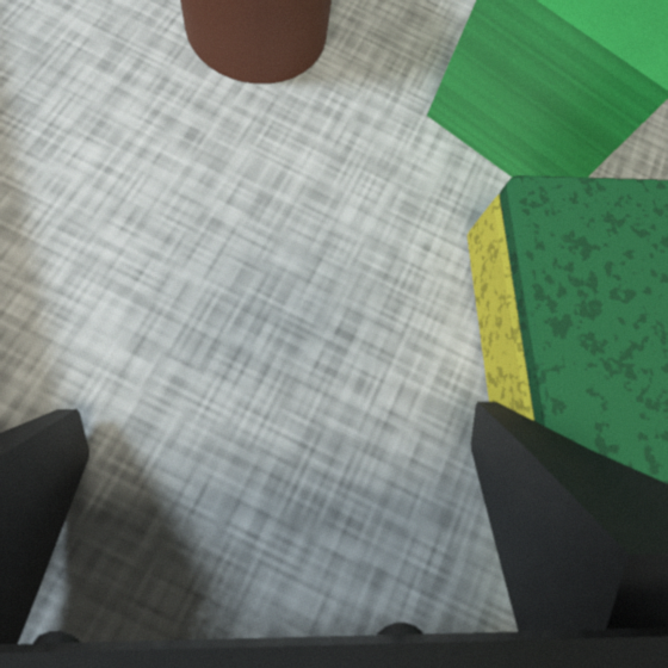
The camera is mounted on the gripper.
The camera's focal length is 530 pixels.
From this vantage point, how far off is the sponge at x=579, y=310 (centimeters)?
Its depth is about 11.1 cm.
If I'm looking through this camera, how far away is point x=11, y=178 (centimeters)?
13.3 cm or so.
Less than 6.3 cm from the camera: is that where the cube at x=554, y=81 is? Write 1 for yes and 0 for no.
0
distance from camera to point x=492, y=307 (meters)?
Close to 0.127 m.
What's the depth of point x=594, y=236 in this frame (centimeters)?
Estimated at 11.7 cm.
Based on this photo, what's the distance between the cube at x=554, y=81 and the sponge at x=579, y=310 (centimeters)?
5.4 cm or so.
